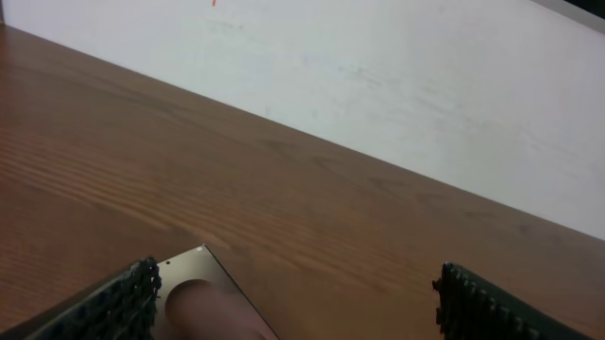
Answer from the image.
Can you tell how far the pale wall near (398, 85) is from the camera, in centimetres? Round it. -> Its depth is about 57 cm.
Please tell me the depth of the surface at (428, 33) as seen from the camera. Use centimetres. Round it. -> It's about 52 cm away.
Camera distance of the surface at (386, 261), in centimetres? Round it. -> The surface at (386, 261) sits about 39 cm away.
